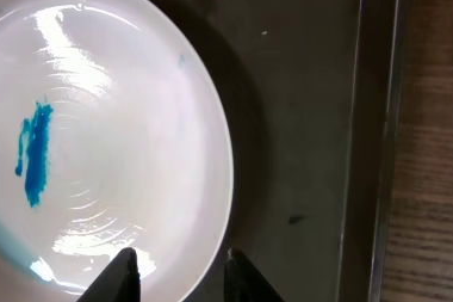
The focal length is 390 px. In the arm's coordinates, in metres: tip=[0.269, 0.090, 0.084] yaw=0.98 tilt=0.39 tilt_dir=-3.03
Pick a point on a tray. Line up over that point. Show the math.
Tray: at (304, 91)
Where the gripper would land: (229, 181)
Error right in the picture: about 0.030 m
Error up in the picture: about 0.041 m
Picture right, in the arm's axes = (cos(yaw), sin(yaw)) = (cos(0.98), sin(0.98)) = (0.557, 0.830)
Picture up, in the arm's axes = (-sin(yaw), cos(yaw)) = (-0.830, 0.557)
Move = error right * picture right + error up * picture up = 0.030 * (0.557, 0.830) + 0.041 * (-0.830, 0.557) = (-0.017, 0.048) m
New position = tip + move = (0.269, 0.090) + (-0.017, 0.048) = (0.252, 0.138) m
Length of the move = sqrt((-0.017)^2 + 0.048^2) = 0.051 m
Lined up before moving (within 0.02 m)? 0.051 >= 0.02, so no
